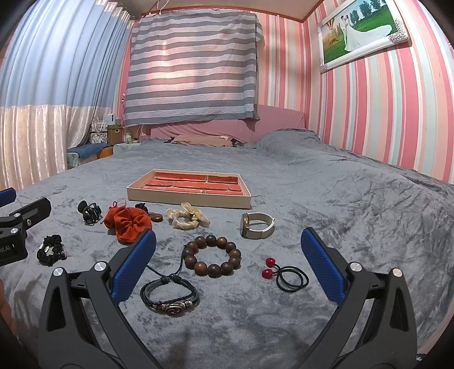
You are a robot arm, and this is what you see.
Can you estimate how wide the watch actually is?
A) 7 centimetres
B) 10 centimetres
A
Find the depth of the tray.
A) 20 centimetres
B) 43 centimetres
B
